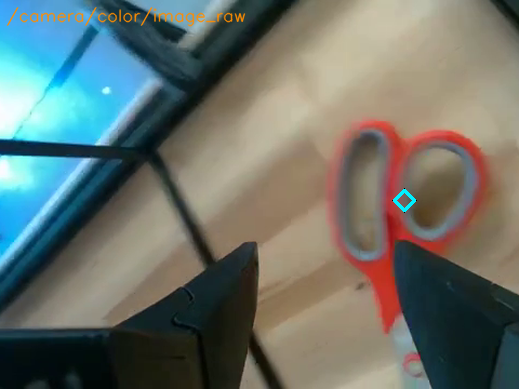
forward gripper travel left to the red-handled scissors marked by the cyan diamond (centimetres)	5.6
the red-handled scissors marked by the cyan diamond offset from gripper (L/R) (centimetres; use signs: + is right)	3.9
